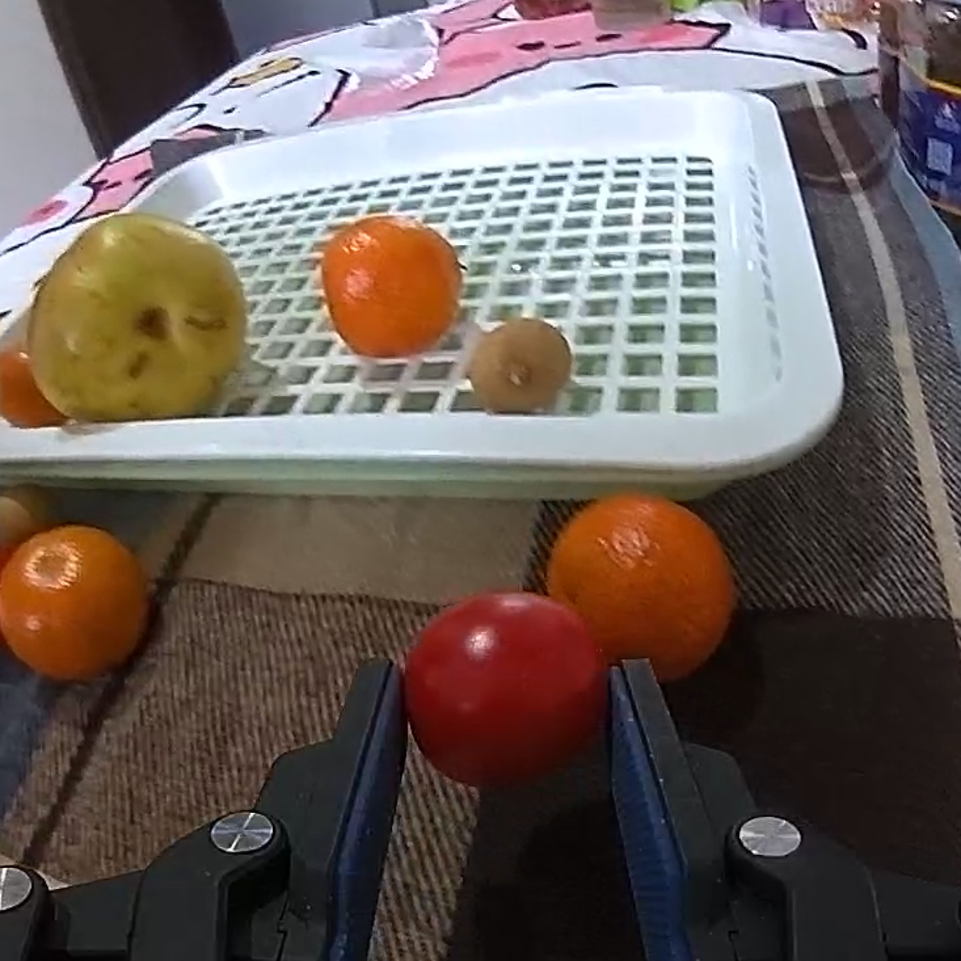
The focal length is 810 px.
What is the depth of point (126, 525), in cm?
23.3
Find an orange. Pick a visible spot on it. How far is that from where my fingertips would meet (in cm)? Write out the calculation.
Where the fingertips would meet: at (501, 696), depth ~ 12.9 cm
Orange: at (644, 572), depth ~ 14.7 cm
Ahead = object depth - fingertip depth = 14.7 - 12.9 = 1.8 cm
Right of the fingertips ~ 2.7 cm
Down from the fingertips ~ -1.8 cm
Total distance = sqrt(ahead**2 + right**2 + down**2) = sqrt(1.8**2 + 2.7**2 + (-1.8)**2) = 3.7 cm
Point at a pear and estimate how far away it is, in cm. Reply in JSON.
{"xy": [142, 311], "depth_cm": 21.1}
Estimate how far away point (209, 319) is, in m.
0.225
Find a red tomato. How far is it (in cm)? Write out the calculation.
Position in the image: (505, 673)
Edge pixels: (492, 594), (519, 781)
Span in the image = sqrt((519 - 492)**2 + (781 - 594)**2) = 189 px
Real span ~ 2.8 cm
Depth = focal length * real span / span in the image = 810 * 2.8 / 189 = 12.0 cm
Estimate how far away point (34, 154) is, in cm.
161.7
